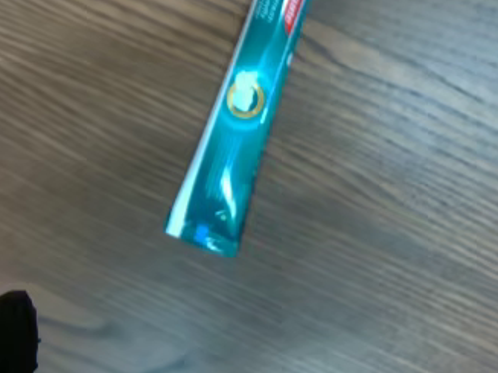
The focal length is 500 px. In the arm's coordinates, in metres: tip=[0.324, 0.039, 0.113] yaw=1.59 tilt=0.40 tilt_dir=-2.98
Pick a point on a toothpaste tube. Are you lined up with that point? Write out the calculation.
Toothpaste tube: at (206, 223)
Going straight down, the gripper lands at: (297, 202)
Offset right in the image: about -0.038 m
Offset up in the image: about -0.008 m
Image right, in the arm's axes = (cos(yaw), sin(yaw)) = (cos(1.59), sin(1.59)) = (-0.019, 1.000)
Image up, in the arm's axes = (-sin(yaw), cos(yaw)) = (-1.000, -0.019)
Move = offset right * image right + offset up * image up = -0.038 * (-0.019, 1.000) + (-0.008) * (-1.000, -0.019) = (0.009, -0.038) m
Target = tip + move = (0.324, 0.039) + (0.009, -0.038) = (0.333, 0.001) m
Length of the move = sqrt(0.009^2 + (-0.038)^2) = 0.039 m
Lined up (within 0.02 m)? 0.039 >= 0.02, so no
